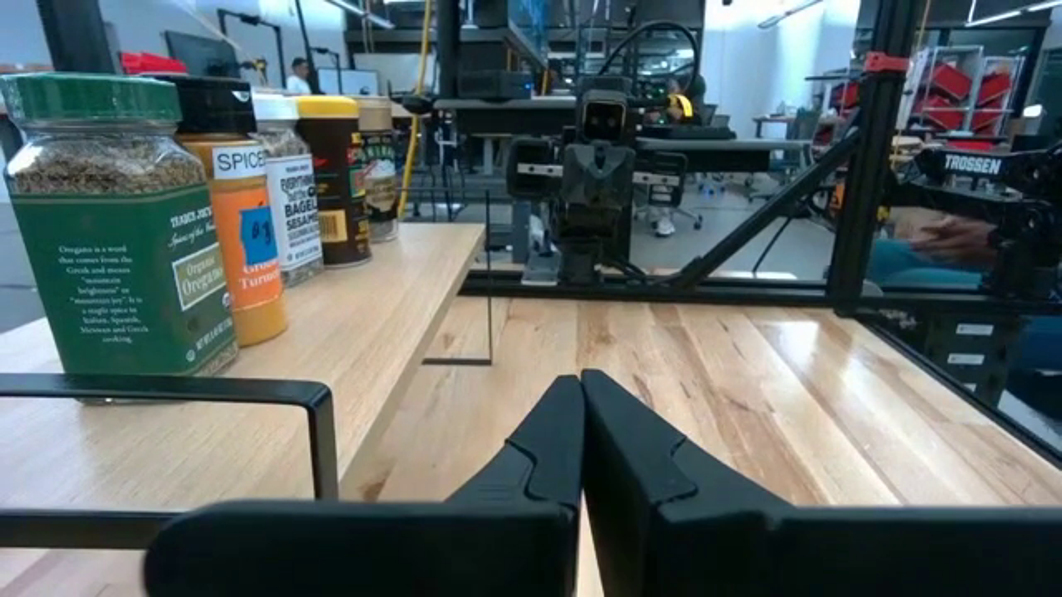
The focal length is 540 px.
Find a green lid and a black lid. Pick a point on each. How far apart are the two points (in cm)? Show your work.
Green lid: pixel (45, 97), depth ≈ 15.4 cm
Black lid: pixel (216, 98), depth ≈ 20.5 cm
Difference across the image ≈ 2.7 cm
Depth difference = 20.5 - 15.4 = 5.1 cm
Straight-line distance = sqrt(difference across the image^2 + depth difference^2) = sqrt(2.7^2 + 5.1^2) = 5.8 cm
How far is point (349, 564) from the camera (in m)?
0.035
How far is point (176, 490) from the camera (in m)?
0.149
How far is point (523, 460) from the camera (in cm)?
6.8
